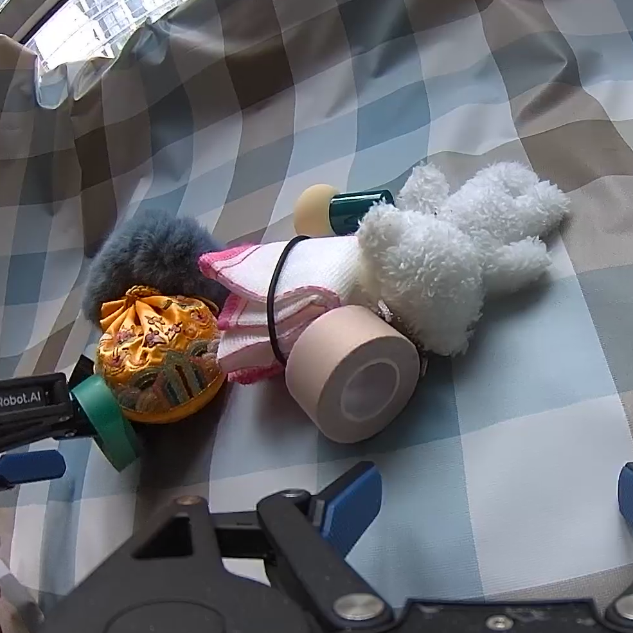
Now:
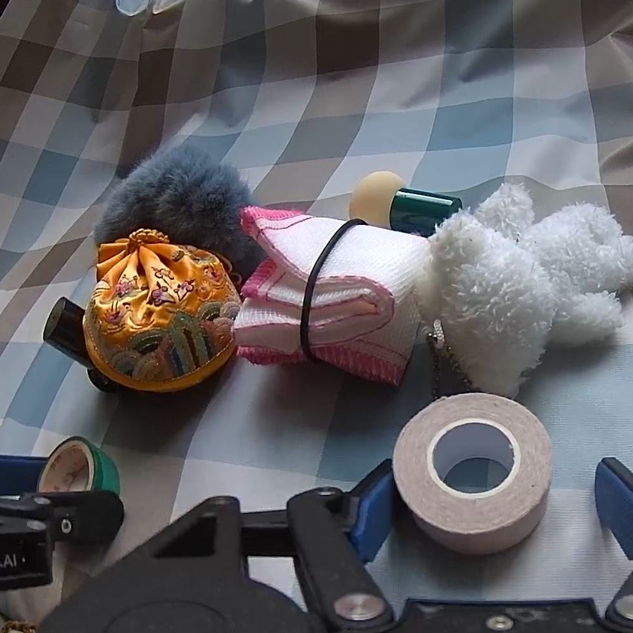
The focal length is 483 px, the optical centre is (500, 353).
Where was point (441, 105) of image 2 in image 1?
[360, 105]
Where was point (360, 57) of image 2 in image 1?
[276, 83]
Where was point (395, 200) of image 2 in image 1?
[331, 207]
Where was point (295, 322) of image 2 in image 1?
[266, 339]
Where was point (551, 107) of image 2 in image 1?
[460, 79]
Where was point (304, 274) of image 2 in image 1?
[262, 297]
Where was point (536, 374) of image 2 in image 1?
[481, 325]
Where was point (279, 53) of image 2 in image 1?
[201, 100]
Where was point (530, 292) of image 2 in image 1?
[451, 255]
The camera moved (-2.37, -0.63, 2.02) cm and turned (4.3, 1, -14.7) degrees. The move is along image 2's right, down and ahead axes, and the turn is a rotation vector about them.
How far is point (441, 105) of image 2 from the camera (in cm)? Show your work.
Match in image 1: (360, 105)
Lens distortion: too large to triangulate
Estimated depth ≈ 35.5 cm
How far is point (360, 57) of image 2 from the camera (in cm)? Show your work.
Match in image 1: (276, 83)
Lens distortion: too large to triangulate
Estimated depth ≈ 37.0 cm
